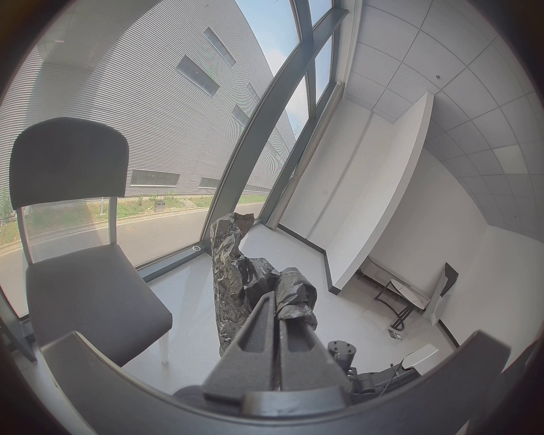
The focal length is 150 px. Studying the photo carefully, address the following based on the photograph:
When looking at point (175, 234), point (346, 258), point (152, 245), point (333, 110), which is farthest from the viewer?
point (333, 110)

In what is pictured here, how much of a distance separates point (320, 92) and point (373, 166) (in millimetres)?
1603

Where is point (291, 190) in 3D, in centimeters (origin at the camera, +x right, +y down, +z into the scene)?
(34.1, -49.0, 251.8)

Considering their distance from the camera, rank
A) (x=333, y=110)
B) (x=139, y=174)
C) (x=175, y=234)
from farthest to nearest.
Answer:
(x=333, y=110) → (x=175, y=234) → (x=139, y=174)

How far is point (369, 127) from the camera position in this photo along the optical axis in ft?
7.198

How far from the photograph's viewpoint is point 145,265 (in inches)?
28.18

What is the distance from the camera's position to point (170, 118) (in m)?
0.482

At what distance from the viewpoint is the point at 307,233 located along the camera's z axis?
2839 mm

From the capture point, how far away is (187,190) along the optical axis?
82.8 cm

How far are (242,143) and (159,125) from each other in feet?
2.077

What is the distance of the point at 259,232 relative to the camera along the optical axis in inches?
89.68

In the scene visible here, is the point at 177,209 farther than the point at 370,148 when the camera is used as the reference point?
No

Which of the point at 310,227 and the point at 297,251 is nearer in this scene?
the point at 297,251

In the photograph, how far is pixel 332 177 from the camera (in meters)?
2.549

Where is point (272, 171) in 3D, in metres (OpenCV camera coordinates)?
(0.009, -0.677, 2.065)

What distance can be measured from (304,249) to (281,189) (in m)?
1.137

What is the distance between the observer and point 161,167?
23.00 inches

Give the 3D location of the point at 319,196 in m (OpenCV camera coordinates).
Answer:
(0.897, -0.412, 2.671)

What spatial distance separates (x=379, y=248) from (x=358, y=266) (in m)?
1.250

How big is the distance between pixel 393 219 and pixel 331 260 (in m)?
1.394

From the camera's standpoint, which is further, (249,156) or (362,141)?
(362,141)

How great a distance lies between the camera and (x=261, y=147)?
0.995 metres

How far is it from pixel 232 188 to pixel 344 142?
241.3 centimetres
